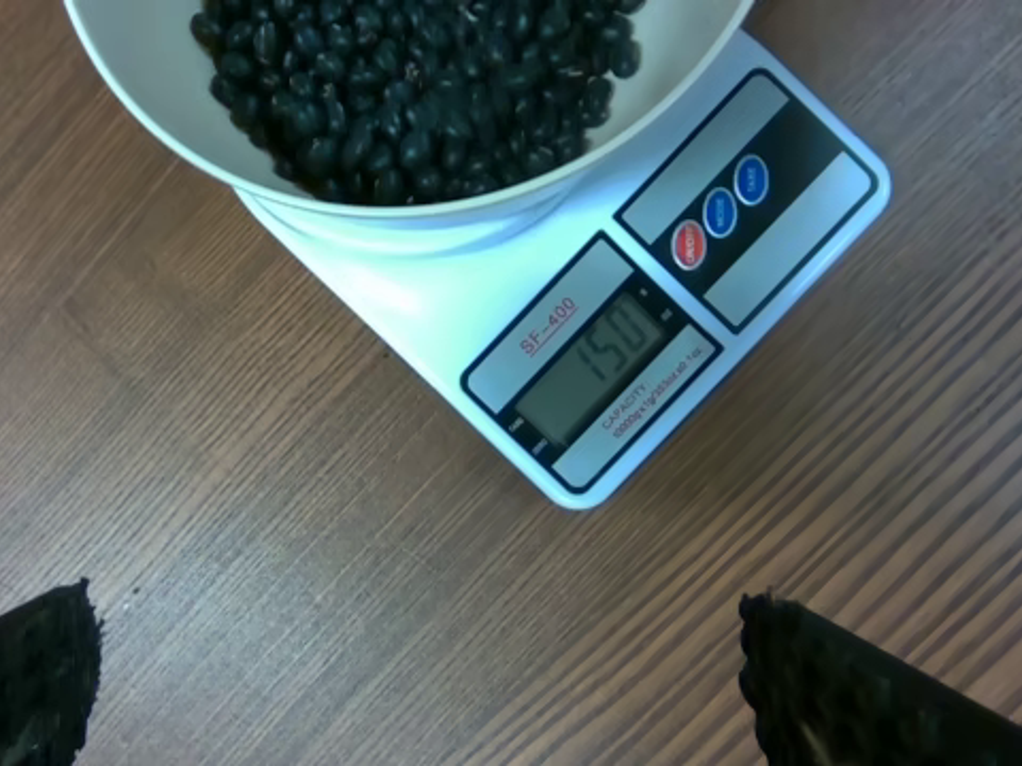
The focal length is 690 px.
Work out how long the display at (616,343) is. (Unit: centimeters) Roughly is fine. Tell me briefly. The maximum extent of the display at (616,343) is roughly 5 cm.
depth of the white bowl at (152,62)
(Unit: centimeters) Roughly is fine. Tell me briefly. The camera is separated from the white bowl at (152,62) by 18 cm.
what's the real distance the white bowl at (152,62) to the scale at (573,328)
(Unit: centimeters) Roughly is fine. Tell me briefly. Between the white bowl at (152,62) and the scale at (573,328), the distance is 14 cm.
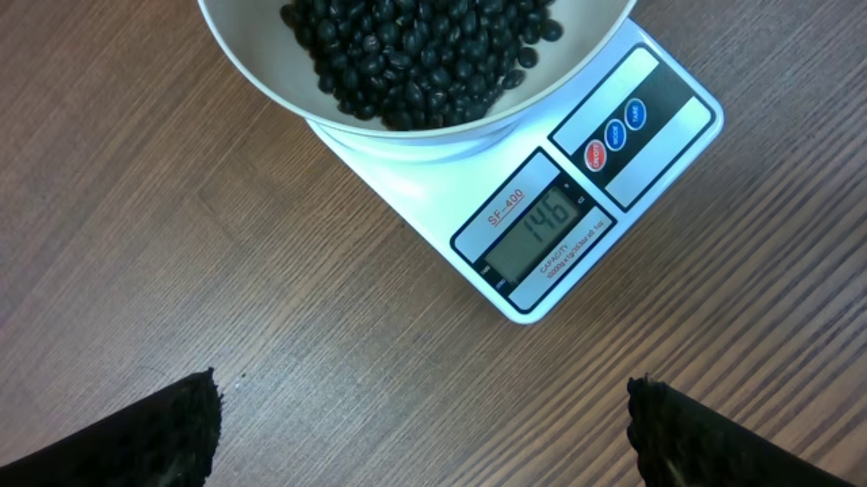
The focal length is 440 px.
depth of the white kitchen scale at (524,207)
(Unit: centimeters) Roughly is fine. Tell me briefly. The camera is separated from the white kitchen scale at (524,207) by 22 cm.
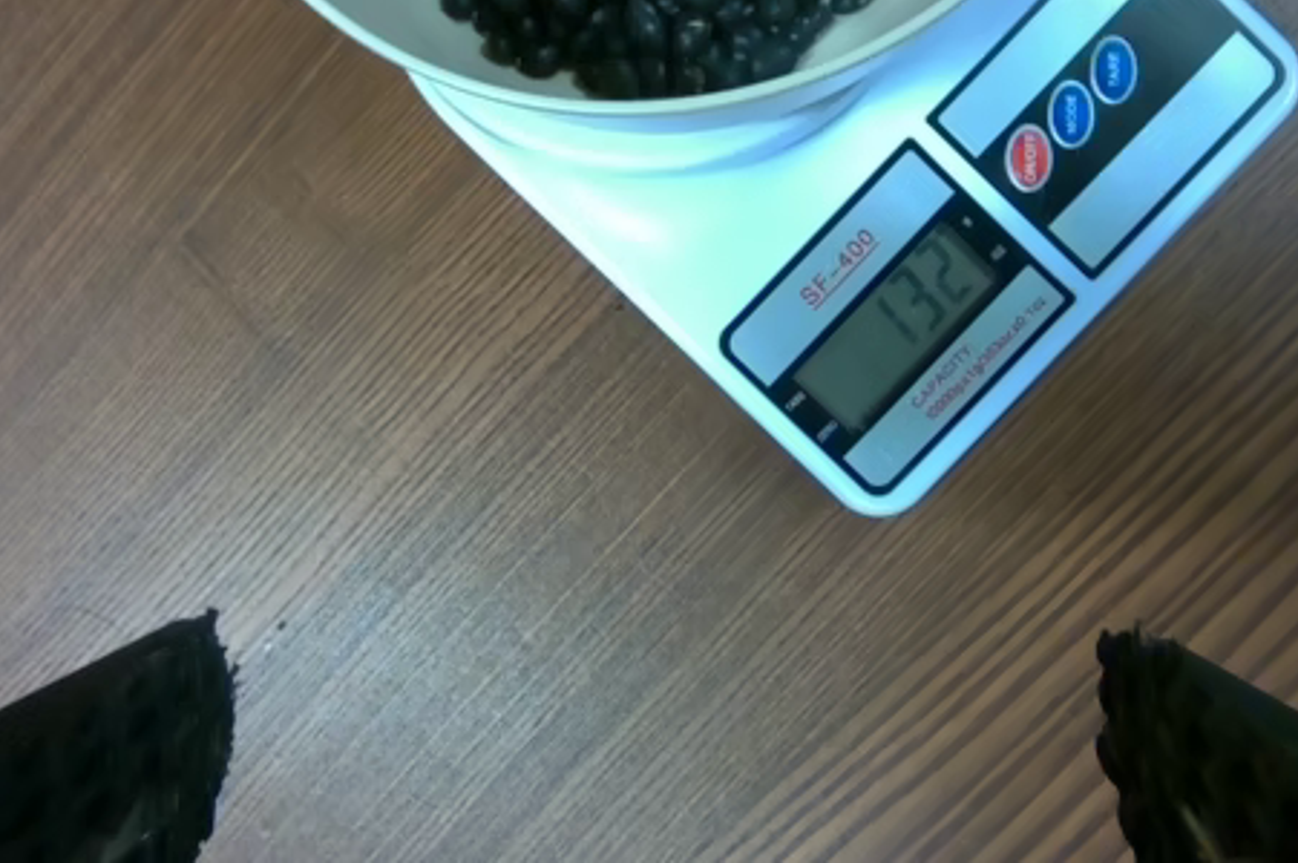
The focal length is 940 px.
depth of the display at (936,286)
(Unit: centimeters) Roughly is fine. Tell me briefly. The camera is separated from the display at (936,286) by 22 cm.
